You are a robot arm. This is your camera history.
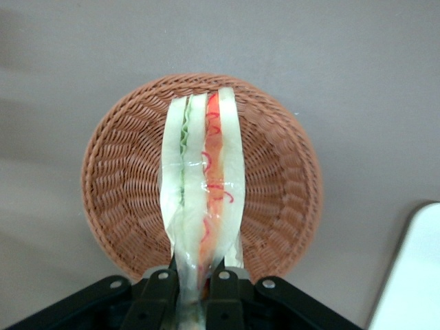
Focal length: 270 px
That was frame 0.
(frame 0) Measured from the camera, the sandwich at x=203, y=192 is 142 mm away.
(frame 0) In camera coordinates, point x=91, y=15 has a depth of 328 mm.
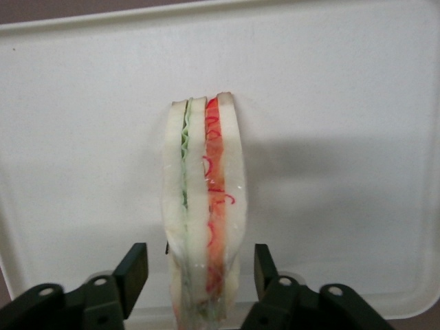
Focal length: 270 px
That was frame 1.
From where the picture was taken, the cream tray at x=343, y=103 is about 202 mm away.
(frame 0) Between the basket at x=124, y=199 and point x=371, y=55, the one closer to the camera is point x=371, y=55.
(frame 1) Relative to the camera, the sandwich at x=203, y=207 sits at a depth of 146 mm.
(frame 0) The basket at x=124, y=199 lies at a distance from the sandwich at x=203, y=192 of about 264 mm.
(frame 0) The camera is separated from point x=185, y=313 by 119 mm.
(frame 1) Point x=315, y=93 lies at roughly 201 mm from the camera.
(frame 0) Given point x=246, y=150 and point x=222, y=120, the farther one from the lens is point x=246, y=150.
